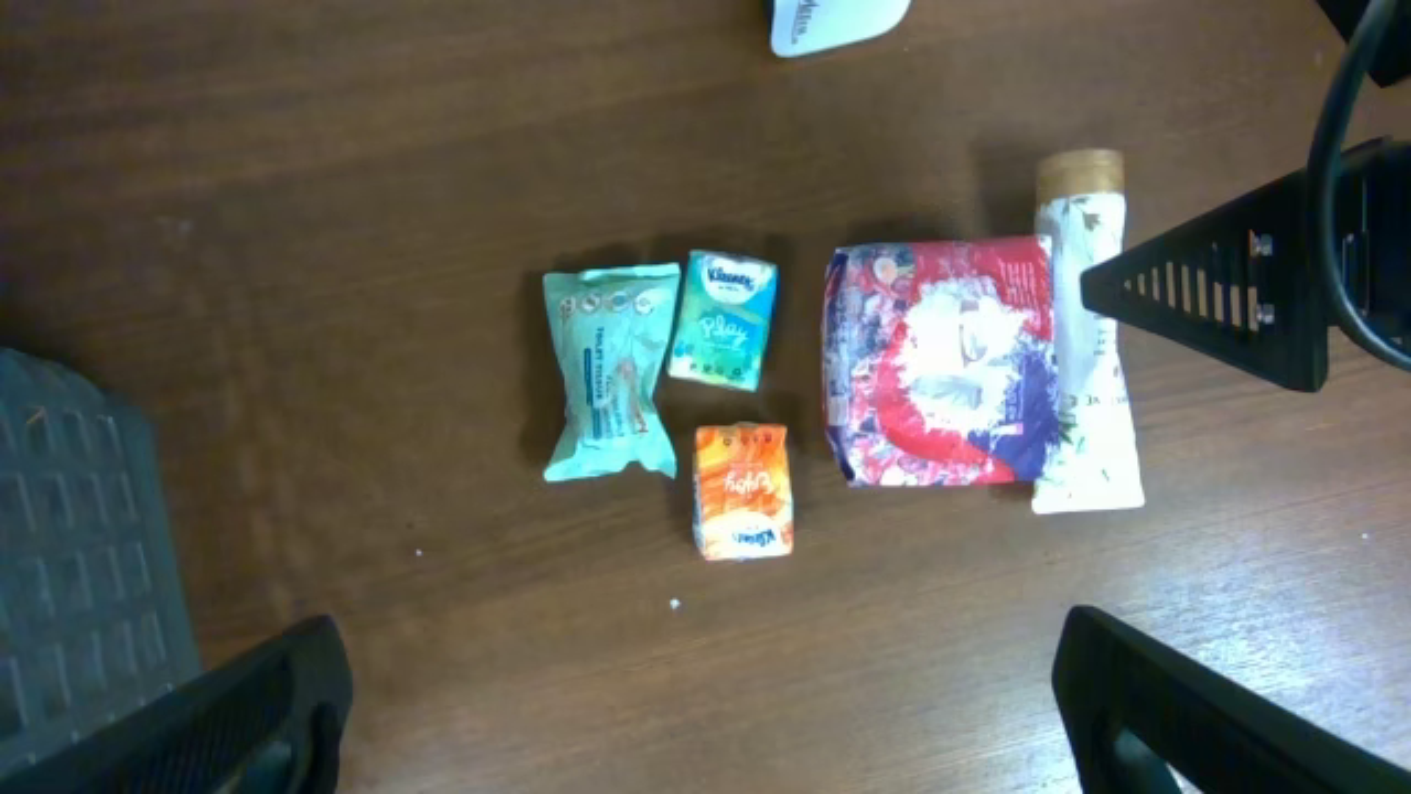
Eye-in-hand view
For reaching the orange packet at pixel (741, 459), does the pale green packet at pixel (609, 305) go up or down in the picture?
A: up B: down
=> B: down
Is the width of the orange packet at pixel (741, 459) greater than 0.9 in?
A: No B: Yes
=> B: Yes
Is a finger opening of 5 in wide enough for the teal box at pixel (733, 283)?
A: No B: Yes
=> B: Yes
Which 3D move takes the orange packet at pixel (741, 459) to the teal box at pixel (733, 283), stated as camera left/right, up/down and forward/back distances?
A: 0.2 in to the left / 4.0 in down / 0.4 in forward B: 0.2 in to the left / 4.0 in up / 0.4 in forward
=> B: 0.2 in to the left / 4.0 in up / 0.4 in forward
